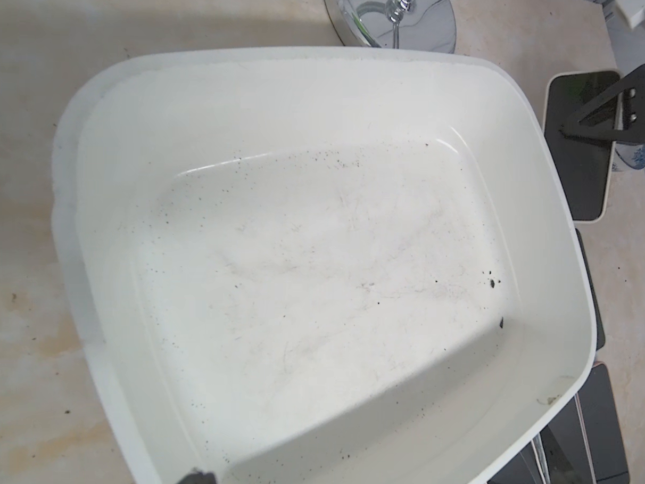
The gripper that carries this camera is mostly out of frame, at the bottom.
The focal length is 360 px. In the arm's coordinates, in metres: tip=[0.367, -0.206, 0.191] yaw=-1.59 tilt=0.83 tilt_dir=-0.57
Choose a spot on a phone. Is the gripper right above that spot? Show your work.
Phone: pixel (581, 158)
Where the gripper would land: (242, 406)
Offset right in the picture ≈ 0.306 m
Offset up in the picture ≈ 0.219 m
Picture right, in the arm's axes = (cos(yaw), sin(yaw)) = (cos(-1.59), sin(-1.59)) = (-0.019, -1.000)
Picture up, in the arm's axes = (-sin(yaw), cos(yaw)) = (1.000, -0.019)
Move = offset right · picture right + offset up · picture up = 0.306 · (-0.019, -1.000) + 0.219 · (1.000, -0.019) = (0.213, -0.310) m
New position = tip + move = (0.367, -0.206) + (0.213, -0.310) = (0.580, -0.516) m
Length of the move = √(0.213² + (-0.310)²) = 0.376 m
Lined up (within 0.02 m)? 0.376 ≥ 0.02, so no
